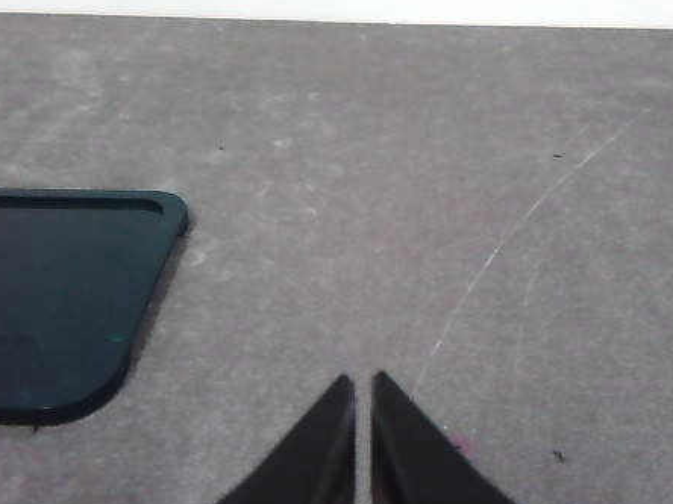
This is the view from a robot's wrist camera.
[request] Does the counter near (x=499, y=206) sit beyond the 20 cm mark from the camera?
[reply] yes
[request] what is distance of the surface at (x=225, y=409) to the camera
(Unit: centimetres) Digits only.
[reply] 27.0
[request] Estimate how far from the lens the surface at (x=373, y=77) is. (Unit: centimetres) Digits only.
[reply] 55.4
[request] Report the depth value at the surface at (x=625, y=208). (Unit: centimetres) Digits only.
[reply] 39.3
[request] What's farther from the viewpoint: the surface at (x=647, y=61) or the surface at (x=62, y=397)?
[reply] surface at (x=647, y=61)
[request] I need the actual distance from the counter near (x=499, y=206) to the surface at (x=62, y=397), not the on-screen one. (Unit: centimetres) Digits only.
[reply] 24.9
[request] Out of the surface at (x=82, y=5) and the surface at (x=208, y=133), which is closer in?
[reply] surface at (x=208, y=133)
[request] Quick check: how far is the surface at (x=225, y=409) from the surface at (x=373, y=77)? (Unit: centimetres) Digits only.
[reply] 35.8
